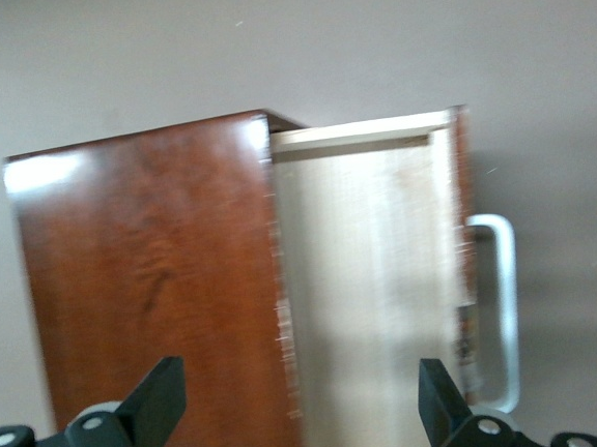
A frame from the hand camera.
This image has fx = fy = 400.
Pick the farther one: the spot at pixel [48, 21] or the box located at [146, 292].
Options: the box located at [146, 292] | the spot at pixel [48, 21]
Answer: the spot at pixel [48, 21]
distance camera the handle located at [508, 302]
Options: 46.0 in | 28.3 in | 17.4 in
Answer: 17.4 in
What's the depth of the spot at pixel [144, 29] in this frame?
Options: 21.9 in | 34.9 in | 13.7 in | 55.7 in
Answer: 21.9 in
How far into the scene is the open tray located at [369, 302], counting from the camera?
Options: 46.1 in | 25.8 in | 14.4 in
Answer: 14.4 in
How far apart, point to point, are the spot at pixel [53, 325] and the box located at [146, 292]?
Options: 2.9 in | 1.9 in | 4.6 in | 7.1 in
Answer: 4.6 in
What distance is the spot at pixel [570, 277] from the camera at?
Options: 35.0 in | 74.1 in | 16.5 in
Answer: 16.5 in
